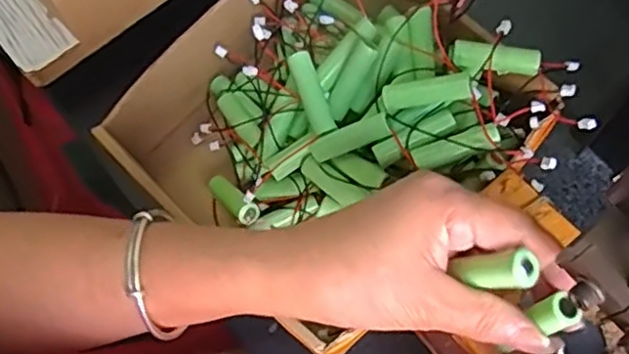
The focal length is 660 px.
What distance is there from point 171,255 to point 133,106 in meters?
0.156

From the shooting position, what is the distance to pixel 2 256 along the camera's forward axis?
1.013ft

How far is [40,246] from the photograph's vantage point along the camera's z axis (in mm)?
309

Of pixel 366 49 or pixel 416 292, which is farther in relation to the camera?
pixel 366 49

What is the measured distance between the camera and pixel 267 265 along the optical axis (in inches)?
10.61

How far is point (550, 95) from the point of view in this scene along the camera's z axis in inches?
14.80

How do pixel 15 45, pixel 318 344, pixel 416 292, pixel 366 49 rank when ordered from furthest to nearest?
pixel 15 45
pixel 366 49
pixel 318 344
pixel 416 292

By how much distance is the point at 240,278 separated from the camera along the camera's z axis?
272 mm

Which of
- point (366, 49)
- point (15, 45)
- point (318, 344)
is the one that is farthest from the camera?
point (15, 45)

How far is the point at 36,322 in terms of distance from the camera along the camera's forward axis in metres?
0.304

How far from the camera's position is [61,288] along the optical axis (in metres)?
0.296

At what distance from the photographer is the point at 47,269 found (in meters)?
0.300

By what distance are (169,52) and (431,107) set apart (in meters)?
0.166

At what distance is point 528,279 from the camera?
9.88 inches

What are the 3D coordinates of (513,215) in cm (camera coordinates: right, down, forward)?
(7.9, 1.6, 25.6)

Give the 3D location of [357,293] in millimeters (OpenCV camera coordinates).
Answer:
(18, 46, 257)

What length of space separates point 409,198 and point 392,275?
32 millimetres

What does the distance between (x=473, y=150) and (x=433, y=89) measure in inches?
1.58

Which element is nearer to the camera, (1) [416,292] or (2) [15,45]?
(1) [416,292]

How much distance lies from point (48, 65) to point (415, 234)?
0.308 m

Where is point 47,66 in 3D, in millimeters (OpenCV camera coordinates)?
(-176, -72, 455)

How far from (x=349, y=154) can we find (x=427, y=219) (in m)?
0.134
